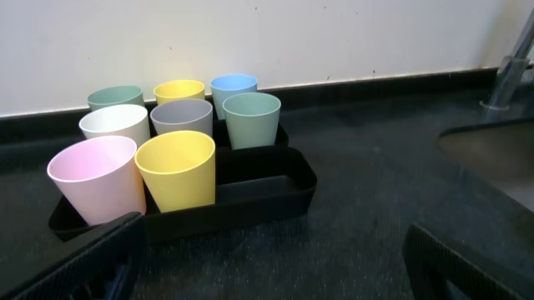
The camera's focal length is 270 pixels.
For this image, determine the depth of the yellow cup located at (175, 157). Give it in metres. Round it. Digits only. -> 0.29
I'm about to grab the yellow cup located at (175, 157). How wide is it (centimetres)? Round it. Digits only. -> 6
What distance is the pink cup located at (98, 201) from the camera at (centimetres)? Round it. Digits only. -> 23
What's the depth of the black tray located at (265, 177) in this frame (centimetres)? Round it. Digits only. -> 35
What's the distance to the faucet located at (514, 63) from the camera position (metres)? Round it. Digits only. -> 0.47
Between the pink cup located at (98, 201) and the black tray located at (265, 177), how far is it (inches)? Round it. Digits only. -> 7
